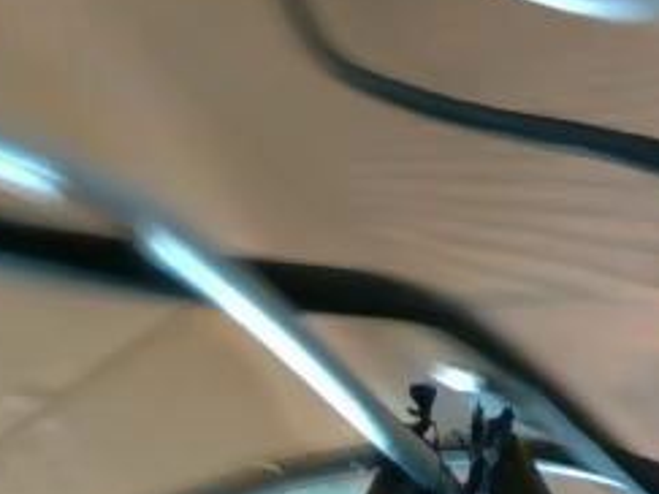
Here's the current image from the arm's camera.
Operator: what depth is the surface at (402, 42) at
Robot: ~0.229 m
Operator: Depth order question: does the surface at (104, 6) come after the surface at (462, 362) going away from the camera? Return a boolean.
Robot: true
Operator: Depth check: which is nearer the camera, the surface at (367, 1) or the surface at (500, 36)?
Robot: the surface at (500, 36)
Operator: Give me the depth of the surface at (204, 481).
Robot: ~0.918 m
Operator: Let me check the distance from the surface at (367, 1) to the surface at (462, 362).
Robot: ~0.166 m
